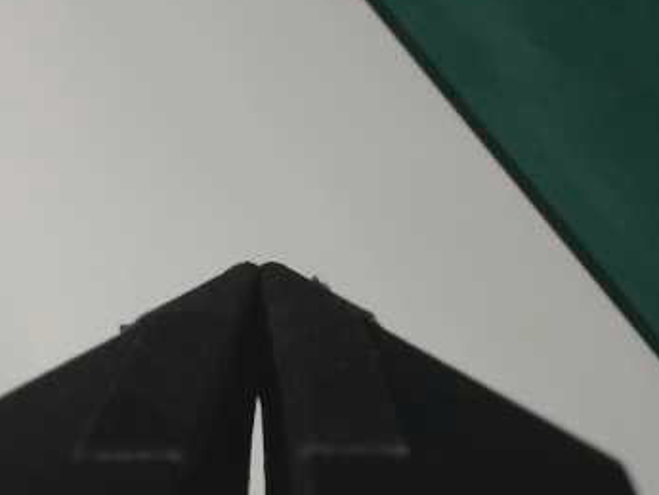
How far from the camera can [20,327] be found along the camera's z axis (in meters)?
0.39

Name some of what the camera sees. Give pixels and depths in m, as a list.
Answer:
- board [44, 100]: 0.438 m

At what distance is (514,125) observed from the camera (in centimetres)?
41.7

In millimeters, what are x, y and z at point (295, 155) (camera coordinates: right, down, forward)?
(-11, -30, 410)

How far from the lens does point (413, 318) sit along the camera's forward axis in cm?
37.1

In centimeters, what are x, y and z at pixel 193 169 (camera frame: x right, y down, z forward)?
(-4.5, -2.6, 41.2)

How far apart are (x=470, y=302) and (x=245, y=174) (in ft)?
0.29

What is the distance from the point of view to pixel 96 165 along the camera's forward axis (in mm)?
419

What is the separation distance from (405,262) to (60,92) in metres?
0.14

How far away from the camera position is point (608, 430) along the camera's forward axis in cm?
34.4

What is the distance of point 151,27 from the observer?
45.1 centimetres

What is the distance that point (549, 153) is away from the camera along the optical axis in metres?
0.41

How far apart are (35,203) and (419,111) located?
0.433ft

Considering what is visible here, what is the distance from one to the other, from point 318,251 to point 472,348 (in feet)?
0.19

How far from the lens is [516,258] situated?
1.242 ft
